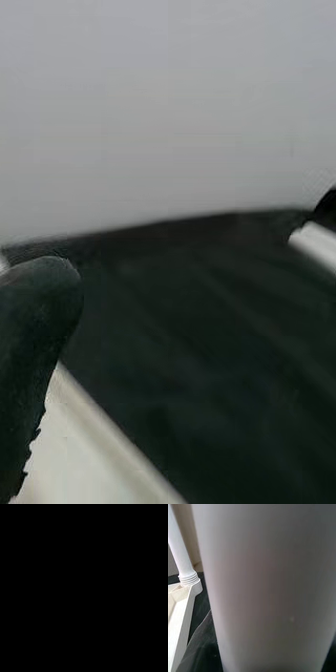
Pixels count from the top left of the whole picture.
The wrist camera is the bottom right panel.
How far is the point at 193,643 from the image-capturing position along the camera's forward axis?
60 millimetres

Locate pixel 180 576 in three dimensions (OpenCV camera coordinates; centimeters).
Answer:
(-19.8, -3.3, 38.5)

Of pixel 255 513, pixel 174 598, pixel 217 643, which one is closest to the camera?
pixel 255 513

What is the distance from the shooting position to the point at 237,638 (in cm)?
5.6

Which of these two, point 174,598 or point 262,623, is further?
point 174,598

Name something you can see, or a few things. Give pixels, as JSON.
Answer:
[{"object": "upright leg", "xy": [188, 578]}]

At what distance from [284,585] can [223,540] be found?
0.024 meters

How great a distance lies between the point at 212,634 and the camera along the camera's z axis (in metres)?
0.063

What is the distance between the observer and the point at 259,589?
0.046m

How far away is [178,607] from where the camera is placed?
0.369 m

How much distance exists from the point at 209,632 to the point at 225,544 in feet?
0.133

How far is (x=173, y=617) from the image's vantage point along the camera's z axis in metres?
0.331

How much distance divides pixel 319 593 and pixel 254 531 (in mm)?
29

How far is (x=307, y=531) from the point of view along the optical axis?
0.040 m

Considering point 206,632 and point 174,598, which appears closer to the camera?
point 206,632

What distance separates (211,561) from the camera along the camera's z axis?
0.050 metres

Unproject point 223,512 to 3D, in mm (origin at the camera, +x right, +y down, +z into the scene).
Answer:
(-8, -22, 41)

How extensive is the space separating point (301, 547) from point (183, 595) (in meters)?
0.404
